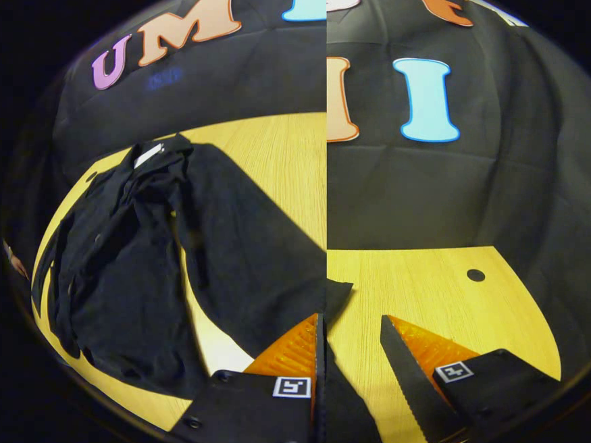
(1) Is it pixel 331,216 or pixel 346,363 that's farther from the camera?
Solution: Pixel 331,216.
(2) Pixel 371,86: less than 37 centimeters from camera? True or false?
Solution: False.
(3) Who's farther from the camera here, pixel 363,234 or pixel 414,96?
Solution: Pixel 363,234.
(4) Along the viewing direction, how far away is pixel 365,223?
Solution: 64.0 centimeters.
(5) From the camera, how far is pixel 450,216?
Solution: 54.0 centimeters.
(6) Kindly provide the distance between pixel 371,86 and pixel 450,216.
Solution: 48.4 centimeters.
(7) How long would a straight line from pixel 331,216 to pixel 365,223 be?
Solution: 10.5 centimeters.
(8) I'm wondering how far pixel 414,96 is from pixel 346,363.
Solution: 72.2 centimeters.
